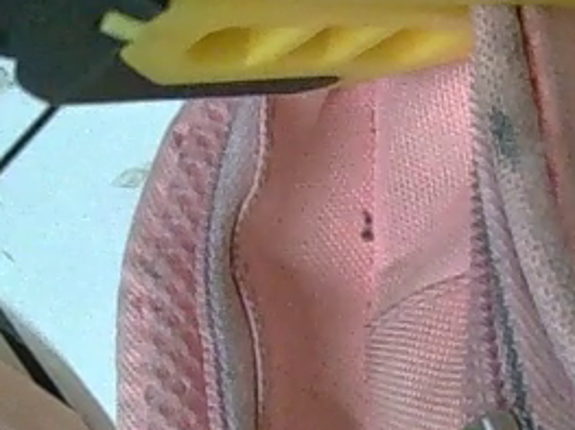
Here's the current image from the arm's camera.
<question>Work out whether the spot at x=335, y=46 or the spot at x=49, y=136 is the more distant one.</question>
<answer>spot at x=49, y=136</answer>
<question>Can you tell me which is farther away, the spot at x=86, y=269 or the spot at x=556, y=398?</question>
<answer>spot at x=86, y=269</answer>
<question>Could you tell me how far apart the spot at x=254, y=354 and the spot at x=554, y=335 really are? (Unit: inches) Round it. Just the number.</question>
<answer>2</answer>
